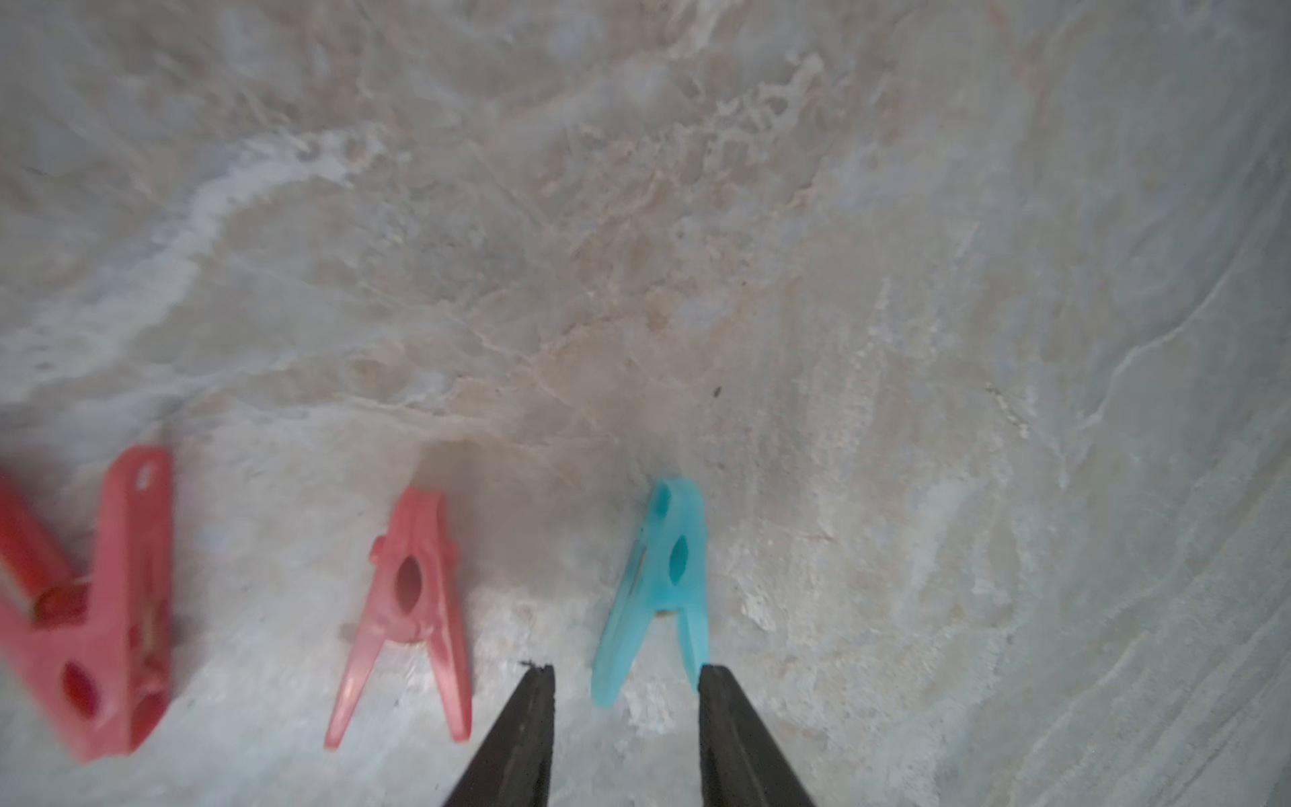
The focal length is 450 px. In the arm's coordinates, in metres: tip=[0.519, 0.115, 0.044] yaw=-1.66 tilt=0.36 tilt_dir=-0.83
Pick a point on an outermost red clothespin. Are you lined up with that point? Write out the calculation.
Outermost red clothespin: pixel (105, 615)
Where the gripper would land: (617, 639)
Error right in the image ≈ -0.094 m
Error up in the image ≈ 0.020 m
Image right, in the arm's axes = (cos(yaw), sin(yaw)) = (cos(-1.66), sin(-1.66)) = (-0.089, -0.996)
Image up, in the arm's axes = (-sin(yaw), cos(yaw)) = (0.996, -0.089)
Move = error right * image right + error up * image up = -0.094 * (-0.089, -0.996) + 0.020 * (0.996, -0.089) = (0.028, 0.092) m
Target = tip + move = (0.519, 0.115) + (0.028, 0.092) = (0.547, 0.207) m
Distance to move = sqrt(0.028^2 + 0.092^2) = 0.096 m
Lined up (within 0.02 m)? 0.096 >= 0.02, so no
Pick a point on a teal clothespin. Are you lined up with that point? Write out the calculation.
Teal clothespin: pixel (659, 573)
Where the gripper would land: (617, 639)
Error right in the image ≈ 0.010 m
Error up in the image ≈ 0.016 m
Image right, in the arm's axes = (cos(yaw), sin(yaw)) = (cos(-1.66), sin(-1.66)) = (-0.089, -0.996)
Image up, in the arm's axes = (-sin(yaw), cos(yaw)) = (0.996, -0.089)
Move = error right * image right + error up * image up = 0.010 * (-0.089, -0.996) + 0.016 * (0.996, -0.089) = (0.015, -0.011) m
Target = tip + move = (0.519, 0.115) + (0.015, -0.011) = (0.534, 0.104) m
Distance to move = sqrt(0.015^2 + (-0.011)^2) = 0.019 m
Lined up (within 0.02 m)? 0.019 < 0.02, so yes
